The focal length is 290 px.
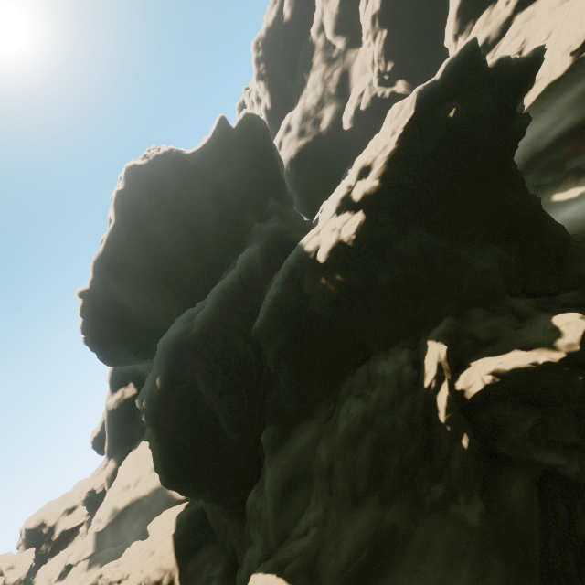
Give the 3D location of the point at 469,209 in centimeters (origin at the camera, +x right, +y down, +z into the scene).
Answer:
(1235, -578, 2042)

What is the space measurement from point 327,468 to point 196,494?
1771 centimetres

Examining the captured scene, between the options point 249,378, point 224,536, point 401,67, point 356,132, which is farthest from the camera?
point 356,132

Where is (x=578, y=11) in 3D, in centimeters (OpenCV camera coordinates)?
(2356, -2318, 2412)

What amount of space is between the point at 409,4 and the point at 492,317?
6001 cm

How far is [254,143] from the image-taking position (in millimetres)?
48438

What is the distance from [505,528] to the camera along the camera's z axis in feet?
39.8

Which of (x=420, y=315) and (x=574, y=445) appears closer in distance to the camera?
(x=574, y=445)

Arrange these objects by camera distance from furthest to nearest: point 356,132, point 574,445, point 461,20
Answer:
point 356,132, point 461,20, point 574,445

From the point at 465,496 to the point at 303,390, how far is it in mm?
13880

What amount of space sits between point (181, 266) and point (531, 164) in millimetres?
45628

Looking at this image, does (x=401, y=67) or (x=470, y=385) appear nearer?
(x=470, y=385)

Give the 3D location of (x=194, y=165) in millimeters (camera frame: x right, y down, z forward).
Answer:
(-14708, -18949, 43781)

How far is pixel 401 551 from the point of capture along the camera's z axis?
45.6 feet

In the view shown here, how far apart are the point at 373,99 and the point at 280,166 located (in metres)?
26.4

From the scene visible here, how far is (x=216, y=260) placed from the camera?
43.2 meters

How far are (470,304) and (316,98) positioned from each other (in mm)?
80684

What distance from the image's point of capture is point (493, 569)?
11492 millimetres

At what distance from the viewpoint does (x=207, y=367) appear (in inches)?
1023

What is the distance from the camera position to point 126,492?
257ft

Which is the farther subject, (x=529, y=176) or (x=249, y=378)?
(x=529, y=176)

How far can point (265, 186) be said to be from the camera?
4931 centimetres

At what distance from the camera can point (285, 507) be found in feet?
65.6
